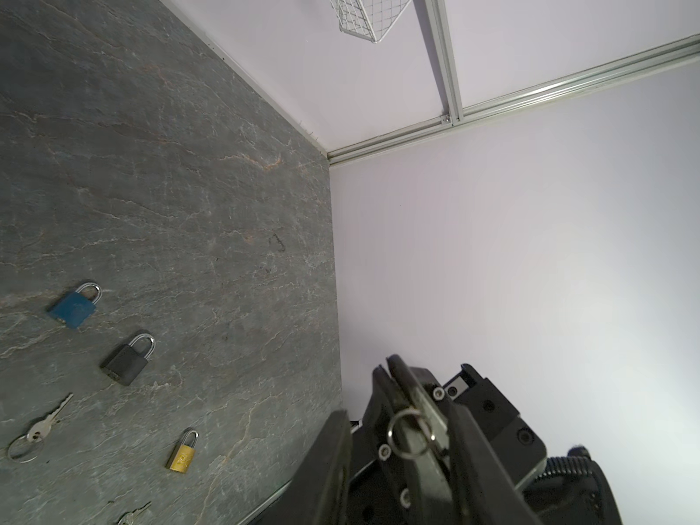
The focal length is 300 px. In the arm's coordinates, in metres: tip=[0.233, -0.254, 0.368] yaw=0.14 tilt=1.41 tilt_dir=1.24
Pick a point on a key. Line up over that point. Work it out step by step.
Key: pixel (43, 427)
Where the gripper would land: left of the picture
Gap right in the picture: about 0.073 m
Gap up in the picture: about 0.027 m
Picture right, in the arm's axes = (cos(yaw), sin(yaw)) = (cos(0.14), sin(0.14)) = (0.990, 0.140)
Picture up, in the arm's axes = (-sin(yaw), cos(yaw)) = (-0.140, 0.990)
Move = gap right * picture right + gap up * picture up = 0.073 * (0.990, 0.140) + 0.027 * (-0.140, 0.990) = (0.068, 0.037) m
Target = tip + move = (0.233, -0.254) + (0.068, 0.037) = (0.301, -0.217) m
Distance to move = sqrt(0.068^2 + 0.037^2) = 0.077 m
Lined up already (within 0.02 m)? 0.077 >= 0.02, so no
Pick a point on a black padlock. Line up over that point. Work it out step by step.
Black padlock: pixel (124, 365)
Where the gripper would land: left of the picture
Gap right in the picture: about 0.105 m
Gap up in the picture: about 0.084 m
Picture right, in the arm's axes = (cos(yaw), sin(yaw)) = (cos(0.14), sin(0.14)) = (0.990, 0.140)
Picture up, in the arm's axes = (-sin(yaw), cos(yaw)) = (-0.140, 0.990)
Move = gap right * picture right + gap up * picture up = 0.105 * (0.990, 0.140) + 0.084 * (-0.140, 0.990) = (0.092, 0.098) m
Target = tip + move = (0.233, -0.254) + (0.092, 0.098) = (0.325, -0.156) m
Distance to move = sqrt(0.092^2 + 0.098^2) = 0.134 m
Lined up already (within 0.02 m)? 0.134 >= 0.02, so no
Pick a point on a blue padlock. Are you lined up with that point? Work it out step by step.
Blue padlock: pixel (75, 307)
Where the gripper would land: left of the picture
Gap right in the picture: about 0.041 m
Gap up in the picture: about 0.119 m
Picture right, in the arm's axes = (cos(yaw), sin(yaw)) = (cos(0.14), sin(0.14)) = (0.990, 0.140)
Picture up, in the arm's axes = (-sin(yaw), cos(yaw)) = (-0.140, 0.990)
Move = gap right * picture right + gap up * picture up = 0.041 * (0.990, 0.140) + 0.119 * (-0.140, 0.990) = (0.024, 0.124) m
Target = tip + move = (0.233, -0.254) + (0.024, 0.124) = (0.257, -0.130) m
Distance to move = sqrt(0.024^2 + 0.124^2) = 0.126 m
Lined up (within 0.02 m)? 0.126 >= 0.02, so no
